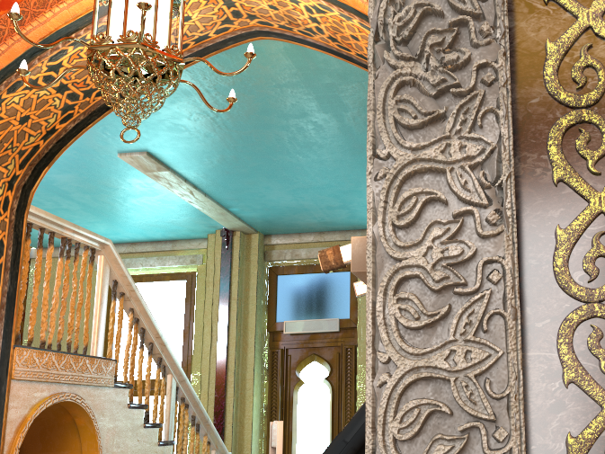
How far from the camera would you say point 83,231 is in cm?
744

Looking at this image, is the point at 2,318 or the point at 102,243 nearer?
the point at 2,318

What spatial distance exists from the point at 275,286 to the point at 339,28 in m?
7.89

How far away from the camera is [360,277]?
5.72 m

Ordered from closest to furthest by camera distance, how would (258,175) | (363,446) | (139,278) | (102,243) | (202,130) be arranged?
1. (363,446)
2. (102,243)
3. (202,130)
4. (258,175)
5. (139,278)

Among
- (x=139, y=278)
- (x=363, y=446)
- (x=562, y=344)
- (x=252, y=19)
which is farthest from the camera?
(x=139, y=278)

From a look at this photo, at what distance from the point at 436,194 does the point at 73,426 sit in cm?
688

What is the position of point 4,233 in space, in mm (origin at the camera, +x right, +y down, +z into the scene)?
(-2183, 56, 6400)

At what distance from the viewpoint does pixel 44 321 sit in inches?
275

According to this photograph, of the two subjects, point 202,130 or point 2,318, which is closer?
point 2,318

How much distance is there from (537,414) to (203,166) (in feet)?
29.3

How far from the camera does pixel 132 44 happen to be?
407 cm

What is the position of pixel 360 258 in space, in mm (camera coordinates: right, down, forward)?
(426, 226, 5534)

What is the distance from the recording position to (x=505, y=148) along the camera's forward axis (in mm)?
1199

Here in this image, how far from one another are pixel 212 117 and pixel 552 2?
282 inches

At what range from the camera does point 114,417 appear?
25.5ft

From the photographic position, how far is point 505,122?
3.98ft

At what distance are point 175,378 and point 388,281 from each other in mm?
8302

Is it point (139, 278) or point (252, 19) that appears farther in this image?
point (139, 278)

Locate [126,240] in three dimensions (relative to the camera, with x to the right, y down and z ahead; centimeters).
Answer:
(-284, 24, 1368)

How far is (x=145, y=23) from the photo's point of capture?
375cm

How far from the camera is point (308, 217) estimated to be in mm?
12092

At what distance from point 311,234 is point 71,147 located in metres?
4.63
